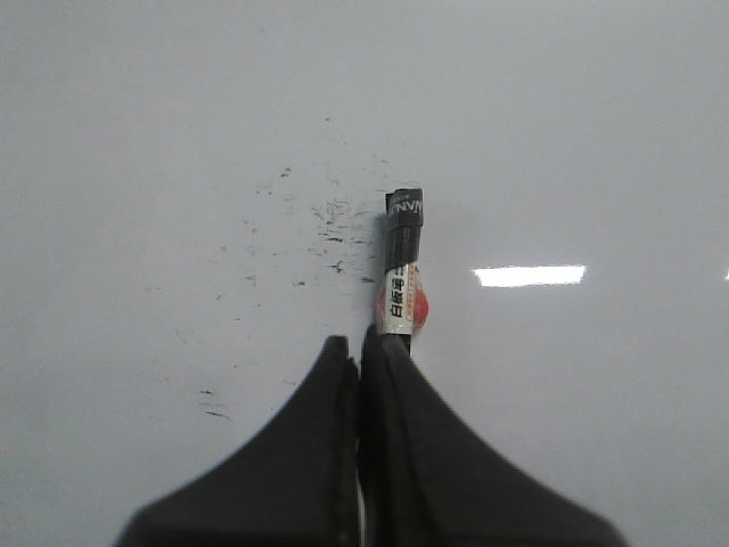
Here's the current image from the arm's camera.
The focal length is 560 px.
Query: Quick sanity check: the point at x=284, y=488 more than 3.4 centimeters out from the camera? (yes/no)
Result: Yes.
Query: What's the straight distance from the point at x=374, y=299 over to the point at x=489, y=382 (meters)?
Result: 0.081 meters.
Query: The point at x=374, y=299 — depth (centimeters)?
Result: 32.7 centimeters.
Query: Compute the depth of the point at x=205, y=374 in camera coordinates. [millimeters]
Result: 323 millimeters.
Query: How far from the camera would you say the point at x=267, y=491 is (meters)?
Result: 0.063 meters.
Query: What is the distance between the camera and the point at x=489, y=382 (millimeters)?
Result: 321 millimeters.
